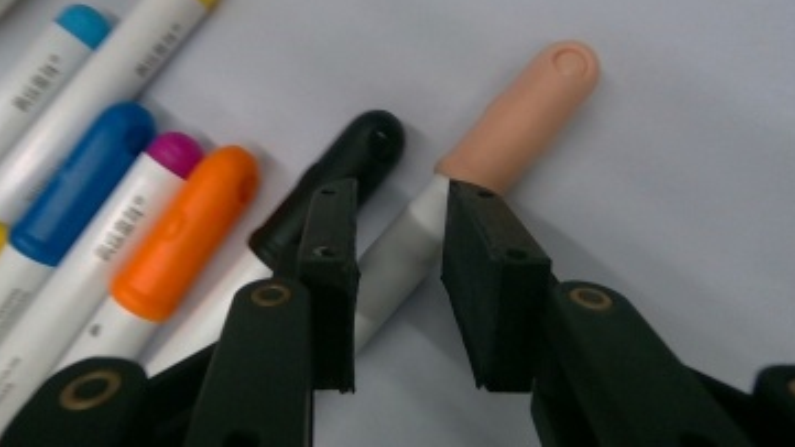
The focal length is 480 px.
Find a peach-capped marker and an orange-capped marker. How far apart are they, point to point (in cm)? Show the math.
Peach-capped marker: pixel (518, 126), depth ~ 11.3 cm
Orange-capped marker: pixel (150, 282), depth ~ 11.6 cm
Offset across the image ~ 9.6 cm
Depth offset = 11.6 - 11.3 = 0.3 cm
Distance = sqrt(offset across the image**2 + depth offset**2) = sqrt(9.6**2 + 0.3**2) = 9.6 cm
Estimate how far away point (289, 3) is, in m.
0.142
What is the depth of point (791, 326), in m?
0.109
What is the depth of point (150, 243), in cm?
11.8
